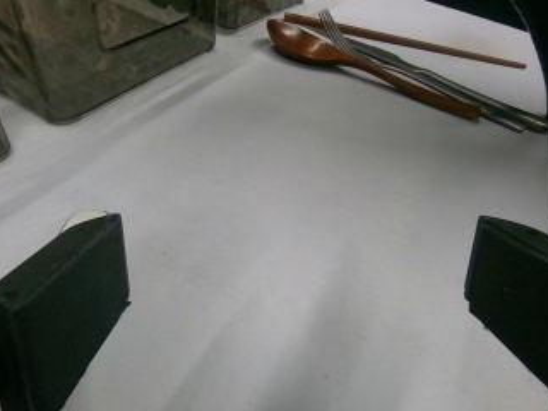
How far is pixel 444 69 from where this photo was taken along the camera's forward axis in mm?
349

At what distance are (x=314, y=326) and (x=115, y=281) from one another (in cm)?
9.1

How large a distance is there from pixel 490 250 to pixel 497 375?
0.100 metres

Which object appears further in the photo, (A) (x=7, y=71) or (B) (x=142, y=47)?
(B) (x=142, y=47)

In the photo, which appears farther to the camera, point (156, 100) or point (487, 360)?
point (156, 100)

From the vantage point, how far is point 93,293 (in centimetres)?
7.5

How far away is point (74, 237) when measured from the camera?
0.074 m

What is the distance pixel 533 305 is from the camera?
0.073 meters

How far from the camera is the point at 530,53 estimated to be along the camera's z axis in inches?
16.41

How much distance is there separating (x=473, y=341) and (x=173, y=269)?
0.431 feet

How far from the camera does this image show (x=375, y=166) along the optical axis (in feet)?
0.751

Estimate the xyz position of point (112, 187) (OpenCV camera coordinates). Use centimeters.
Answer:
(-8.0, -0.9, 18.0)

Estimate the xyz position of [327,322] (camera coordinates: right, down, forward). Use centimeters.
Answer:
(2.2, 4.8, 15.3)

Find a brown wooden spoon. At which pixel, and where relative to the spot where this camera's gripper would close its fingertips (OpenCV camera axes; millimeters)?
[346, 57], offset (52, -127, 186)

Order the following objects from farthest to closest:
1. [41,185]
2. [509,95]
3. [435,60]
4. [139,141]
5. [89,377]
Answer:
[435,60] > [509,95] > [139,141] > [41,185] > [89,377]

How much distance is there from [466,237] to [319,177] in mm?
85

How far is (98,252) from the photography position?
76 mm

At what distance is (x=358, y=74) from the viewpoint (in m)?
0.311

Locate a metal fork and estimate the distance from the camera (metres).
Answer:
(430,81), 0.312 metres
